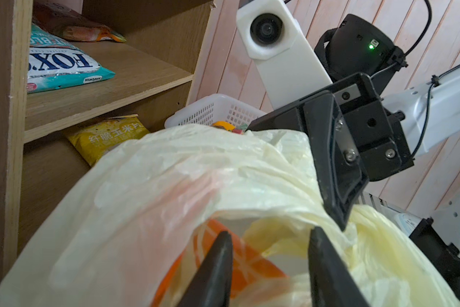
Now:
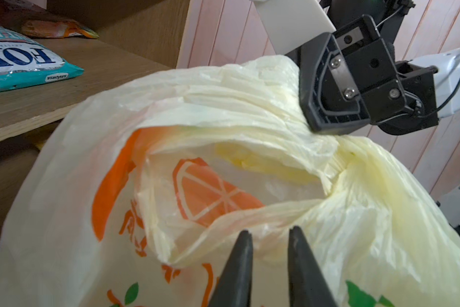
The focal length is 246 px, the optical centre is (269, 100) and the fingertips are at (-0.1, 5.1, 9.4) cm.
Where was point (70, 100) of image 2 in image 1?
[104, 100]
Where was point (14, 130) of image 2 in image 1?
[59, 125]
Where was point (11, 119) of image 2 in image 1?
[57, 116]
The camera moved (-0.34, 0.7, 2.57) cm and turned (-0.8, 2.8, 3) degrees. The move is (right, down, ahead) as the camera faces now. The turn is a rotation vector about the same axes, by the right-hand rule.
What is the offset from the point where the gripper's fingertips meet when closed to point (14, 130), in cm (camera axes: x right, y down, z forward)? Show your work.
Same point in image 1: (59, 125)
Lens distortion: small
Corrected for the turn = (59, 125) rotated by (0.8, -2.8, -3) degrees = (39, 134)
Shift in x = 39 - 14 = 25 px
Pixels from centre = 39 - 269 = -230 px
Depth = (focal length * move right - pixels from centre * move ahead) / shift = (246 * (-0.34) - (-230) * 2.57) / 25 = (-83.64 - (-591.1)) / 25 = 507.46 / 25 = 20.3 cm
Right of the camera ~ -21.1 cm
Down from the camera ~ 2.3 cm
Offset = (right, down, depth) - fingertips = (-21.1, 2.3, 20.3) - (-0.1, 5.1, 9.4) = (-21.0, -2.8, 10.9) cm
Is that point where the fingertips would close? no
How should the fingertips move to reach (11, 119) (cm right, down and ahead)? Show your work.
Same point in image 1: (57, 116)
Lens distortion: small
Corrected for the turn = (57, 116) rotated by (0.8, -2.8, -3) degrees = (36, 125)
Shift in x = 36 - 11 = 25 px
Pixels from centre = 36 - 269 = -233 px
Depth = (focal length * move right - pixels from centre * move ahead) / shift = (246 * (-0.34) - (-233) * 2.57) / 25 = (-83.64 - (-598.81)) / 25 = 515.17 / 25 = 20.6 cm
Right of the camera = (x - centre x) * depth / focal length = (11 - 269) * 20.6 / 246 = -21.6 cm
Down from the camera = (y - centre y) * depth / focal length = (119 - 100) * 20.6 / 246 = 1.6 cm
Offset = (right, down, depth) - fingertips = (-21.6, 1.6, 20.6) - (-0.1, 5.1, 9.4) = (-21.5, -3.5, 11.2) cm
Is that point where the fingertips would close? no
